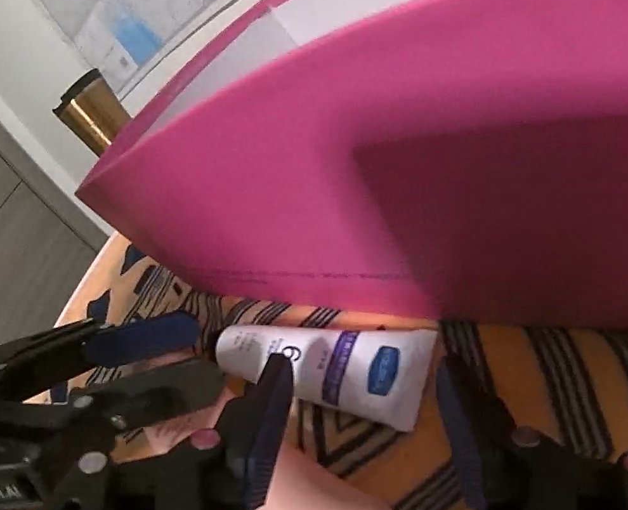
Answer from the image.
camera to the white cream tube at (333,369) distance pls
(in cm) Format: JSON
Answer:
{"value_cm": 13.3}
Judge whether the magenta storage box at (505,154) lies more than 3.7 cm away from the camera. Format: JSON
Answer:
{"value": true}
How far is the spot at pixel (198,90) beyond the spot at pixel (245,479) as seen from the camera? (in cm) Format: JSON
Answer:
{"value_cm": 19.3}
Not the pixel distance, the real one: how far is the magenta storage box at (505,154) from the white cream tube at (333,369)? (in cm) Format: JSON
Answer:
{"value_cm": 9.5}
